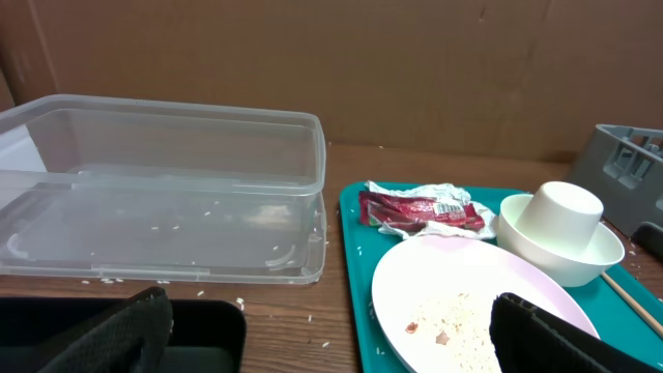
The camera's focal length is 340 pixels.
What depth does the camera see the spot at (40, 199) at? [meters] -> 0.274m.
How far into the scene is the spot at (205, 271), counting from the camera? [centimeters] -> 31.5cm.
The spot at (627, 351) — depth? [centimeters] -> 28.6cm.
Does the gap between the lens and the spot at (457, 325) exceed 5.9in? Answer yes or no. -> Yes.
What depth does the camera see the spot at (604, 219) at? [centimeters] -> 48.3cm.
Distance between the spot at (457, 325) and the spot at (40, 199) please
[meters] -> 0.362m.
